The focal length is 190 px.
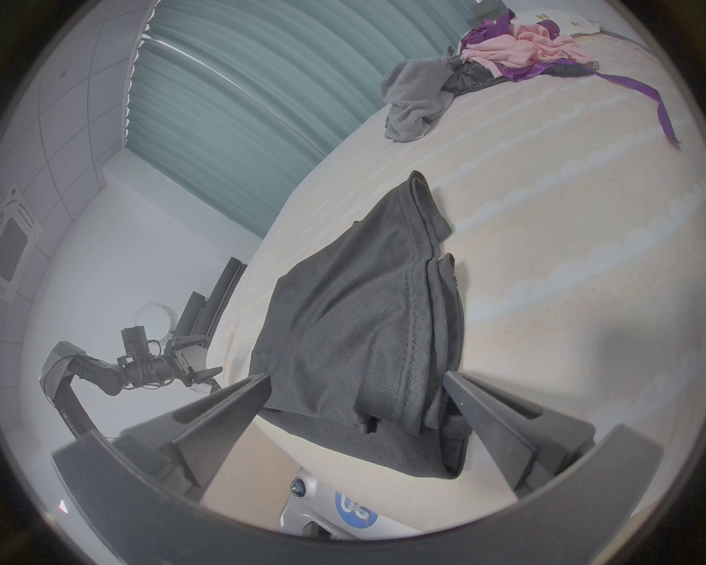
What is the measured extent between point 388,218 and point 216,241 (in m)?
2.687

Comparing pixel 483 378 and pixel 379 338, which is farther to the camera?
pixel 379 338

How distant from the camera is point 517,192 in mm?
112

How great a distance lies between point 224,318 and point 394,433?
3.148 ft

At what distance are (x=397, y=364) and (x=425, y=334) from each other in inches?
0.99

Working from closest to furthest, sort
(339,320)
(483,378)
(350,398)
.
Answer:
1. (483,378)
2. (350,398)
3. (339,320)

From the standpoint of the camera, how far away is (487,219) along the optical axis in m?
0.125

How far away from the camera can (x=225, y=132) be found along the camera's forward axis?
4.176 ft

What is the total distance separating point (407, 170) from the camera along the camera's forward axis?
25.0 centimetres

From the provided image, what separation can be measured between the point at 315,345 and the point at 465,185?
0.682 ft

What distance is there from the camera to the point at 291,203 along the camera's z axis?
3.571ft

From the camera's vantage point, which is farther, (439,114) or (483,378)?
(439,114)

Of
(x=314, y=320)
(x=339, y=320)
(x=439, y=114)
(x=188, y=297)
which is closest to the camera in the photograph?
(x=339, y=320)

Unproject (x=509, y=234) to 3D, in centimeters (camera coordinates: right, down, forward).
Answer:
(10.9, -3.3, 10.6)

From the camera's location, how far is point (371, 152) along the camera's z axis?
42.7cm

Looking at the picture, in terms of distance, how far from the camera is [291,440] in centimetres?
15.9

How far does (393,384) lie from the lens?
0.335 feet

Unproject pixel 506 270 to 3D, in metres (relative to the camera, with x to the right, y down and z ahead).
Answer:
(0.097, -0.007, 0.099)

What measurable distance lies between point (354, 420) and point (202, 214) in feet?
9.516

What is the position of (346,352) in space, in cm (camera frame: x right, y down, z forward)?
(-0.4, 5.4, 14.3)

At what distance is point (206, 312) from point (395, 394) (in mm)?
2544

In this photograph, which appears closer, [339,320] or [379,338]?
[379,338]

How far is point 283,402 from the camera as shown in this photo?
0.507ft
